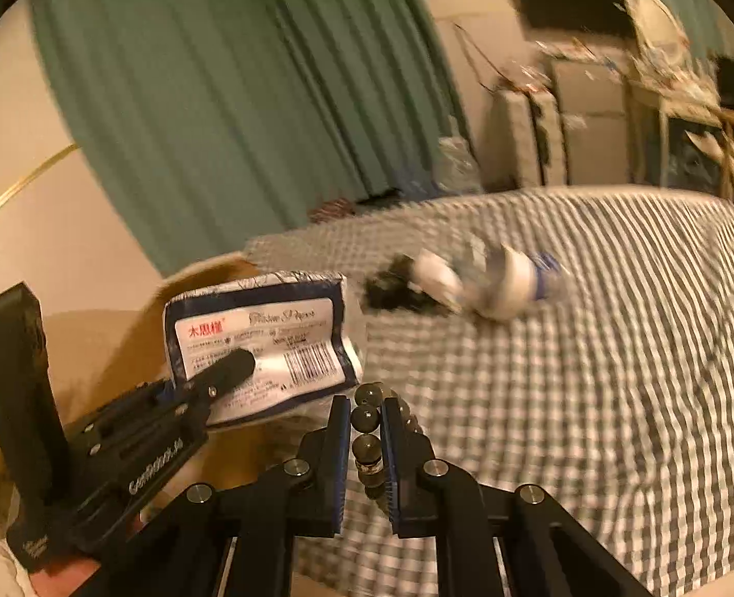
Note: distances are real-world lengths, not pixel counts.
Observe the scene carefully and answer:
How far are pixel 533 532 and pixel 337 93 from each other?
2.187m

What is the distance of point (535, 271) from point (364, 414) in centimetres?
24.5

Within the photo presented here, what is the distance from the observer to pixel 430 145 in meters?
1.845

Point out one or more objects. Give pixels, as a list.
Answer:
- bead bracelet [367,432]

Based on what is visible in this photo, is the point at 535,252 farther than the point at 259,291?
Yes

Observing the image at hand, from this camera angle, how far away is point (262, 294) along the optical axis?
17.8 centimetres

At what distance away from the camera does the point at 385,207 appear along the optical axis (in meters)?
1.945

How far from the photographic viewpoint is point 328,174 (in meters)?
1.928

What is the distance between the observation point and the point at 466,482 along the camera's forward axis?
67mm

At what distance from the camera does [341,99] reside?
175.4 cm

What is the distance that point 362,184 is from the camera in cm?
212.7

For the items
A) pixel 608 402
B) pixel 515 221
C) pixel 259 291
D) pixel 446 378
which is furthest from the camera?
pixel 515 221

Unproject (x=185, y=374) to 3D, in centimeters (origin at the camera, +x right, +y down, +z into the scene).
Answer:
(-10.5, 4.2, 15.8)

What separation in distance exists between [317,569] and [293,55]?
228.5 centimetres

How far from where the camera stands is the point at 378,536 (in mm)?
206

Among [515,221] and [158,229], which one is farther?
[158,229]

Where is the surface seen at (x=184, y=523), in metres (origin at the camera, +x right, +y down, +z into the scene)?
(-0.042, 0.051, 0.050)

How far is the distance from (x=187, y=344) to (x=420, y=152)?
6.737 feet
